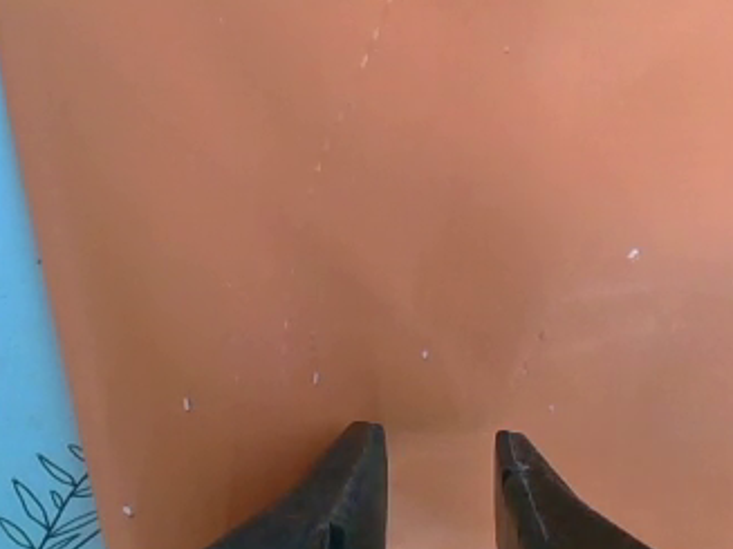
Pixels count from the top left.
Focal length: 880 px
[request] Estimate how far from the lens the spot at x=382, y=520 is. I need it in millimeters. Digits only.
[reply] 146
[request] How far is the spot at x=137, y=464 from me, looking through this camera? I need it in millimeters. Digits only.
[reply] 133
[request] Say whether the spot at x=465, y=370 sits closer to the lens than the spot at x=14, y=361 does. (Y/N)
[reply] N
